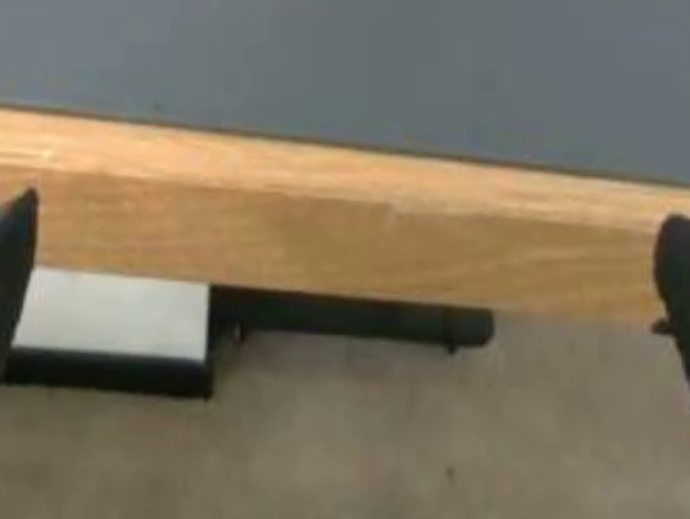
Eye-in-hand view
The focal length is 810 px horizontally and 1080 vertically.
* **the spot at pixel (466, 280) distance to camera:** 18.7cm
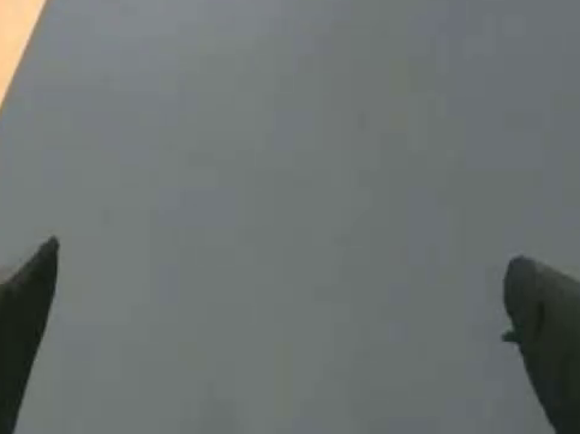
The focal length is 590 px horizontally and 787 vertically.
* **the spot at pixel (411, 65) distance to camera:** 31.3cm
